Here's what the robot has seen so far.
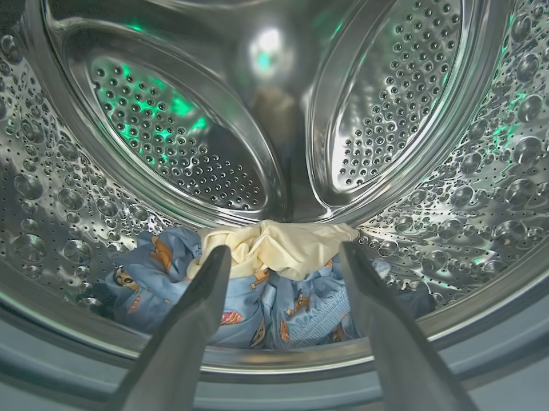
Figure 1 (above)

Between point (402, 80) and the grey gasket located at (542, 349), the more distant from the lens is point (402, 80).
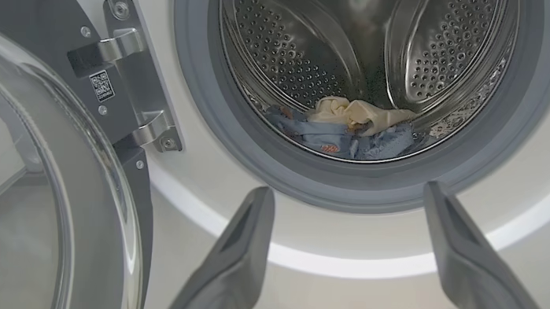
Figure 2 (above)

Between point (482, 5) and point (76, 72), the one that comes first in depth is point (76, 72).
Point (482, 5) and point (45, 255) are 64.8 cm apart.
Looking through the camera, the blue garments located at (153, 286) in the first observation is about 21.1 cm away.
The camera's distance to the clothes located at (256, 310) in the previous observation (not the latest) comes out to 22.0 cm.
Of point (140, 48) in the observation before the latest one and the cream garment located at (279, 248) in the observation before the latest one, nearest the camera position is the cream garment located at (279, 248) in the observation before the latest one.
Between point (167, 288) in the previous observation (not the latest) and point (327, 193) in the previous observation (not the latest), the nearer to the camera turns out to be point (167, 288) in the previous observation (not the latest).
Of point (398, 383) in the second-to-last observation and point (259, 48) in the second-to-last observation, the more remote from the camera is point (259, 48) in the second-to-last observation.
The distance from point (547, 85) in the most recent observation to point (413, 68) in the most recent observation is 36.8 cm.
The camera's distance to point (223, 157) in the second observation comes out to 39.2 cm.
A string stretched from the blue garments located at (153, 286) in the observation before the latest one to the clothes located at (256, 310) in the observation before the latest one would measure 8.2 cm.
